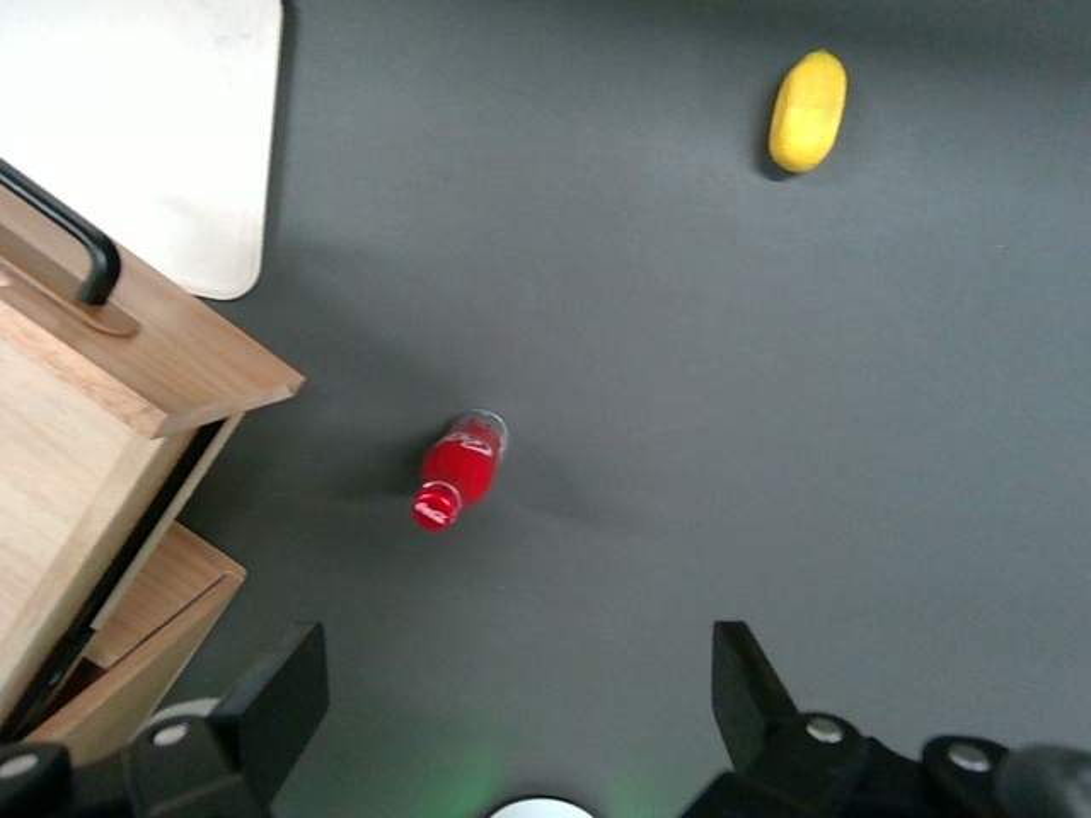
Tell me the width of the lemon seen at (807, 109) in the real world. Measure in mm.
53 millimeters or so.
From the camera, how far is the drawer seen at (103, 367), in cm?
About 28.0 centimeters from the camera.
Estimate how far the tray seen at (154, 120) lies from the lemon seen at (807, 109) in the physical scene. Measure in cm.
They're about 53.5 centimeters apart.
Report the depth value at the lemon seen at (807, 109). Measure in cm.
The lemon seen at (807, 109) sits about 49.5 centimeters away.
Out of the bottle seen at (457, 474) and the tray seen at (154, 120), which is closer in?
The bottle is closest.
